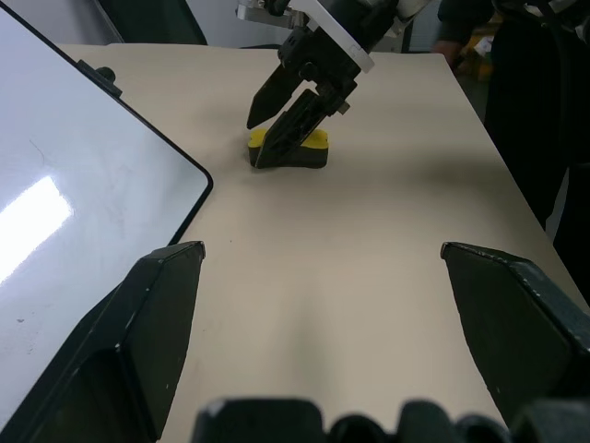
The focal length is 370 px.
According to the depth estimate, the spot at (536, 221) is 27.7 centimeters from the camera.
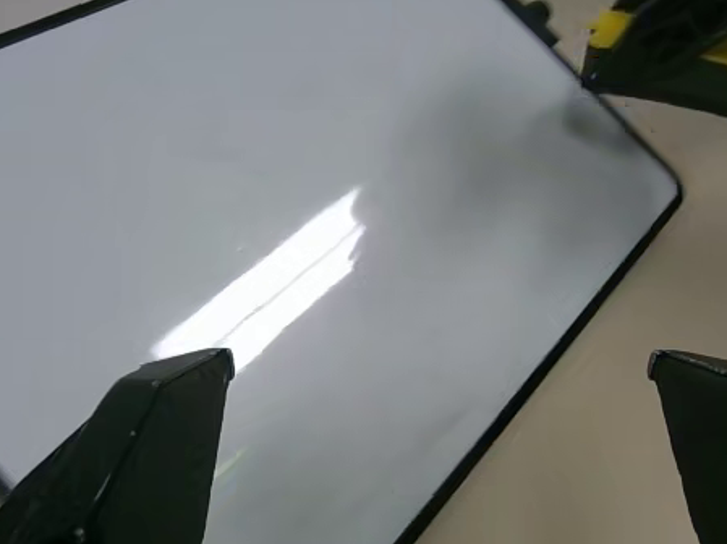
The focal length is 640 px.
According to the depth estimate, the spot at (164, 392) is 7.4 centimeters from the camera.
